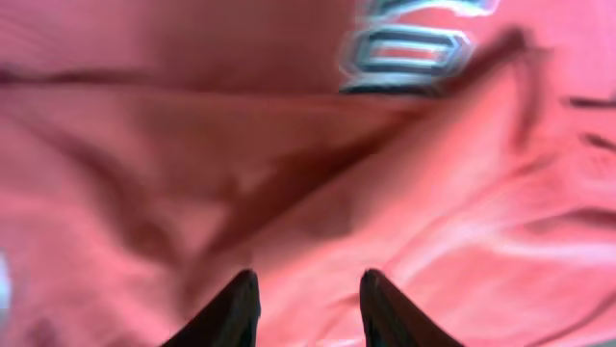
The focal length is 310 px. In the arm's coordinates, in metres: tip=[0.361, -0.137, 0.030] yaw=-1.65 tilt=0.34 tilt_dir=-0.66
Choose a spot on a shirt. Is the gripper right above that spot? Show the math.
Shirt: at (318, 183)
Spot straight below the gripper: (292, 241)
Error right in the picture: about 0.011 m
Error up in the picture: about 0.023 m
Picture right, in the arm's axes = (cos(yaw), sin(yaw)) = (cos(-1.65), sin(-1.65)) = (-0.079, -0.997)
Picture up, in the arm's axes = (-sin(yaw), cos(yaw)) = (0.997, -0.079)
Move = error right * picture right + error up * picture up = 0.011 * (-0.079, -0.997) + 0.023 * (0.997, -0.079) = (0.022, -0.013) m
Target = tip + move = (0.361, -0.137) + (0.022, -0.013) = (0.383, -0.150) m
Length of the move = sqrt(0.022^2 + (-0.013)^2) = 0.026 m
Lined up (within 0.02 m)? 0.026 >= 0.02, so no
